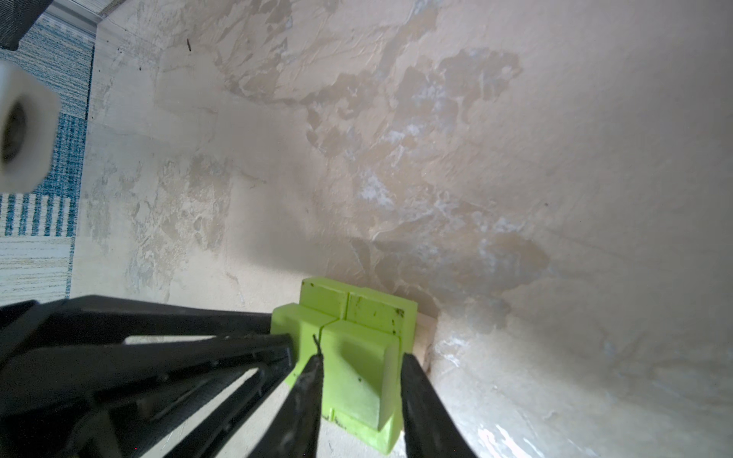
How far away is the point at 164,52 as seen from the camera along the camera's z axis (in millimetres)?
300

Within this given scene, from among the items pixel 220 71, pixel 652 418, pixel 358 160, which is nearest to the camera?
pixel 652 418

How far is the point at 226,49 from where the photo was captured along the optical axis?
0.776 feet

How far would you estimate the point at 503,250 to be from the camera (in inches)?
4.63

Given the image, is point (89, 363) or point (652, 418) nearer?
point (89, 363)

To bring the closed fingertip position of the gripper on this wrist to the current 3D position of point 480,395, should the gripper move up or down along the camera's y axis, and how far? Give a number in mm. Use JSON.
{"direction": "down", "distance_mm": 23}

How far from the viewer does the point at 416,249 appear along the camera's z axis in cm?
13.8

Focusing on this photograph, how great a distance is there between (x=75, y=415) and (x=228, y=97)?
0.23 meters

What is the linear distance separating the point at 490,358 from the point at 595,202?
7.6 centimetres

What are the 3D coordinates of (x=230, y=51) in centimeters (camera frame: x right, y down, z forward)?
(-11.9, -14.7, 23.3)

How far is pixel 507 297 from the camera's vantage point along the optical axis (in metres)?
0.12

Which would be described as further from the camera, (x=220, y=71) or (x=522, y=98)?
(x=220, y=71)

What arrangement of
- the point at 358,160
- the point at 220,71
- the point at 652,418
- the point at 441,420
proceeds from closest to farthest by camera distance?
the point at 441,420 < the point at 652,418 < the point at 358,160 < the point at 220,71

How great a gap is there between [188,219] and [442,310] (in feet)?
0.83

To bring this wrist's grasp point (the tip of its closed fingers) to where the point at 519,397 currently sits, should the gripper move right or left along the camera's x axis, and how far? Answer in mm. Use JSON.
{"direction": "right", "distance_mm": 69}

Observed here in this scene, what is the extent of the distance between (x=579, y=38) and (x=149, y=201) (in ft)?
1.29

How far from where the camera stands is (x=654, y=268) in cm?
9.3

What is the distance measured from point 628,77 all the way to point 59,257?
30.54 inches

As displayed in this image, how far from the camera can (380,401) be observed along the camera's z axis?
3.76 inches

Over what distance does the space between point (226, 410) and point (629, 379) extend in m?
0.15

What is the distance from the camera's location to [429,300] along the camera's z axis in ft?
0.44

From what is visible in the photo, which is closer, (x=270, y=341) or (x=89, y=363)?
(x=89, y=363)

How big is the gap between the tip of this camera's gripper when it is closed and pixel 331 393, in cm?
2.2

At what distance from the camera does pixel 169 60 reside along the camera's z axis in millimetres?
294

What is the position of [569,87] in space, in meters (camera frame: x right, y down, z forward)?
(0.087, -0.054, 0.108)

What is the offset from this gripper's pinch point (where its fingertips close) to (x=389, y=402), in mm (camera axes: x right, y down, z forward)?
(12, 15, 8)

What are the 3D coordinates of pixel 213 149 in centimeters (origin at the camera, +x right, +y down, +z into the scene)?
(-13.8, -6.6, 23.9)
